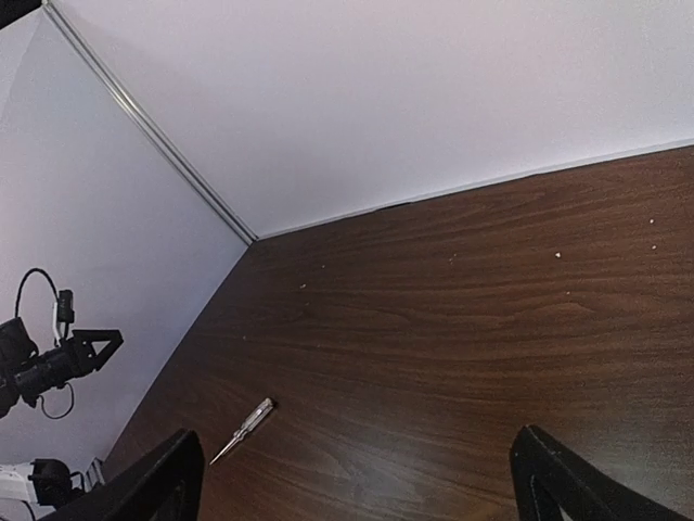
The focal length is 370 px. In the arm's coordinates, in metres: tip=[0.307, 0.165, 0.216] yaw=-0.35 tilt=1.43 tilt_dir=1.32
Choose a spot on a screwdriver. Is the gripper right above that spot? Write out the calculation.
Screwdriver: pixel (264, 409)
Where the gripper would land: below the image
Gap right in the image ≈ -0.270 m
Gap up in the image ≈ 0.213 m
Image right, in the arm's axes = (cos(yaw), sin(yaw)) = (cos(-0.35), sin(-0.35)) = (0.939, -0.343)
Image up, in the arm's axes = (-sin(yaw), cos(yaw)) = (0.343, 0.939)
Move = gap right × image right + gap up × image up = -0.270 × (0.939, -0.343) + 0.213 × (0.343, 0.939) = (-0.180, 0.293) m
Goal = tip + move = (0.307, 0.165) + (-0.180, 0.293) = (0.127, 0.458) m
Distance to move = √((-0.180)² + 0.293²) = 0.344 m
Lined up (within 0.02 m)? 0.344 ≥ 0.02, so no
